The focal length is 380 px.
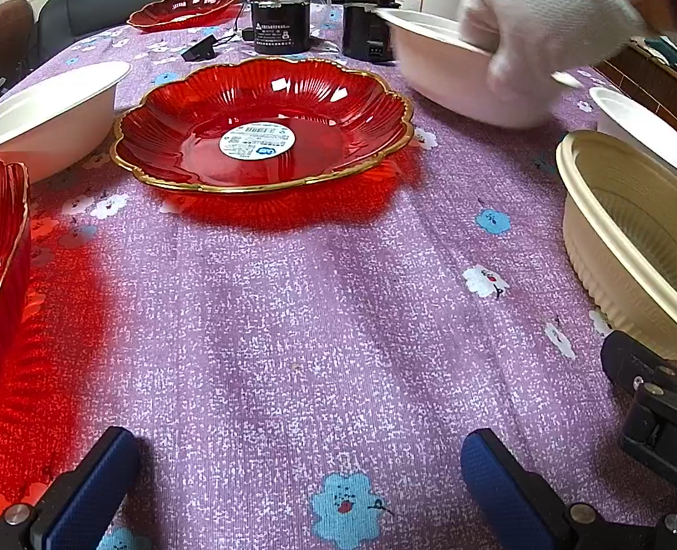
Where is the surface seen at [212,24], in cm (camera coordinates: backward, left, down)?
(-42.3, 15.8, -35.0)

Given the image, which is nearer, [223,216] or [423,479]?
[423,479]

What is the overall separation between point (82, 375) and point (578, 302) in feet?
0.69

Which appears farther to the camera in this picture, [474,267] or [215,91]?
[215,91]

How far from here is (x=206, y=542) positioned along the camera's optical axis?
0.273 feet

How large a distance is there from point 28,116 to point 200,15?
0.32m

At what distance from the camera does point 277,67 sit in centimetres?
23.9

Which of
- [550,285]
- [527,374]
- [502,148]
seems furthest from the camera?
[502,148]

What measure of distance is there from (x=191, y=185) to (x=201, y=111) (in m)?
0.11

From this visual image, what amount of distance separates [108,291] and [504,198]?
7.95 inches

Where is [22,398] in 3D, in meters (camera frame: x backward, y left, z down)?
(-0.100, 0.116, 0.043)

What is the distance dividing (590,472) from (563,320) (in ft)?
0.22

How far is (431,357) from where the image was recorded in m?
0.13

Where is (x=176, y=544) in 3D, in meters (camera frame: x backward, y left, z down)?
(-0.081, 0.045, 0.075)

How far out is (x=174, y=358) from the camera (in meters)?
0.12

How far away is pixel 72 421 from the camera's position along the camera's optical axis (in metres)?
0.10

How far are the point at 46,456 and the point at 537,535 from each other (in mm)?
145

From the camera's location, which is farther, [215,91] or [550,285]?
[215,91]

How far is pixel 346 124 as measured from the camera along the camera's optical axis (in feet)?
0.73

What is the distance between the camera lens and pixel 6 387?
0.10 metres

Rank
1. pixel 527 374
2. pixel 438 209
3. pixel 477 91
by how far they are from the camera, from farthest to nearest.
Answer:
pixel 477 91, pixel 438 209, pixel 527 374

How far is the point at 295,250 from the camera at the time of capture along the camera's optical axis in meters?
0.16

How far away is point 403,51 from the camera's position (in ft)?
0.74
